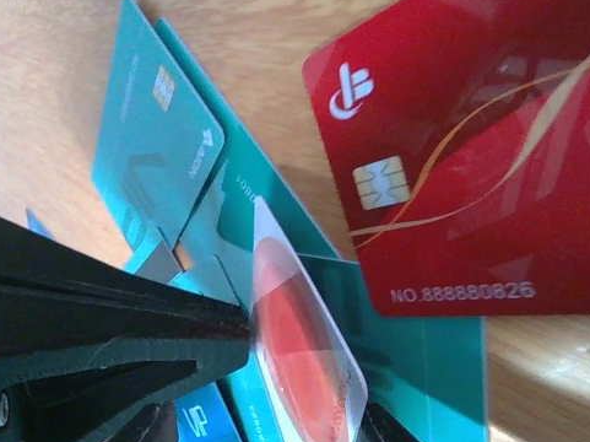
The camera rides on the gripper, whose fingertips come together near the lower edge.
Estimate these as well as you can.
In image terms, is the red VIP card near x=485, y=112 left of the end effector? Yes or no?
No.
